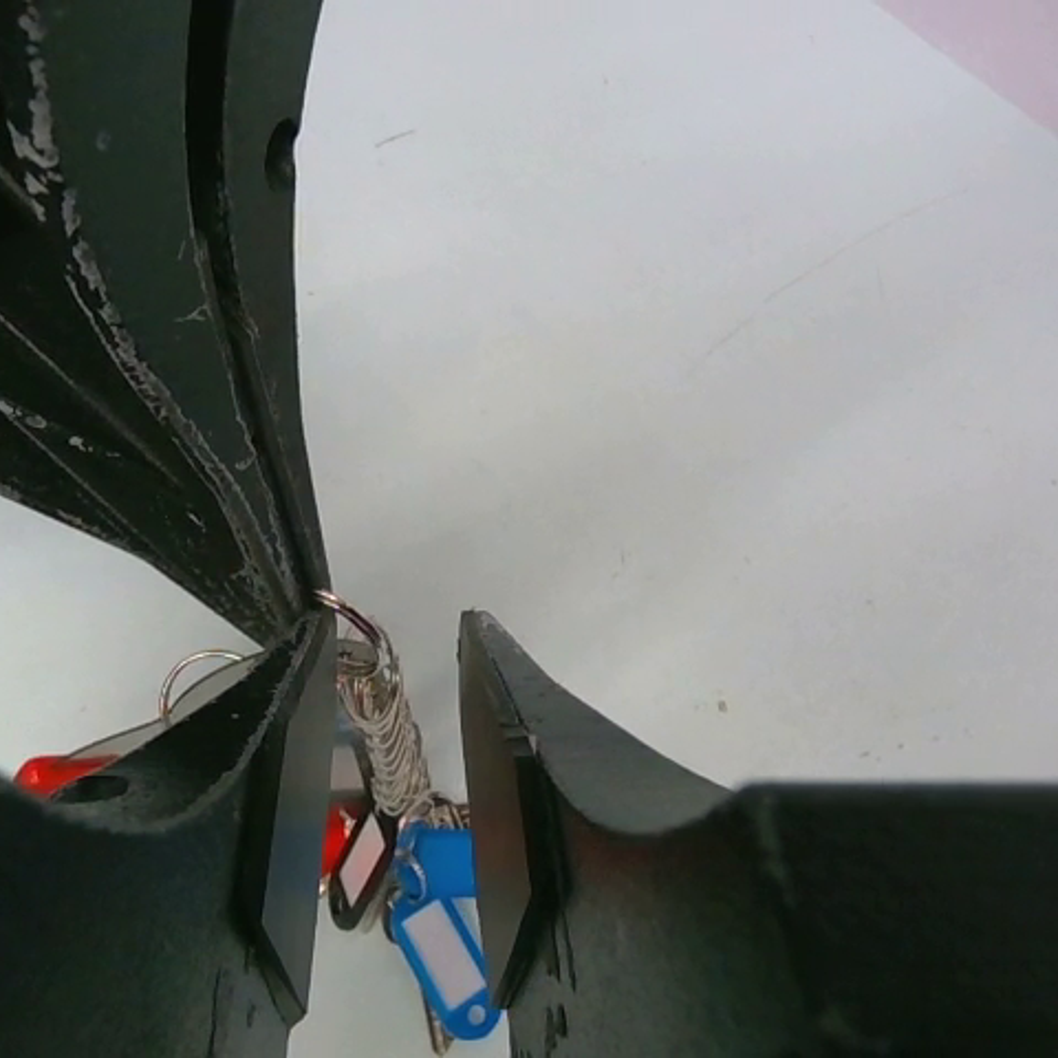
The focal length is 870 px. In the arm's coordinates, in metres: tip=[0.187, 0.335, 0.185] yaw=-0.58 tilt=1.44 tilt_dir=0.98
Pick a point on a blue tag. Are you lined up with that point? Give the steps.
Blue tag: pixel (444, 953)
Where the gripper would land if lowered vertically: (385, 690)
Gap right in the picture ≈ 0.028 m
Gap up in the picture ≈ -0.034 m
Picture right, in the arm's axes = (cos(yaw), sin(yaw)) = (cos(-0.58), sin(-0.58)) = (0.836, -0.548)
Picture up, in the arm's axes = (-sin(yaw), cos(yaw)) = (0.548, 0.836)
Move = gap right × picture right + gap up × picture up = 0.028 × (0.836, -0.548) + (-0.034) × (0.548, 0.836) = (0.005, -0.044) m
New position = tip + move = (0.187, 0.335) + (0.005, -0.044) = (0.192, 0.291) m
Length of the move = √(0.005² + (-0.044)²) = 0.044 m
Lined up (within 0.02 m)? 0.044 ≥ 0.02, so no
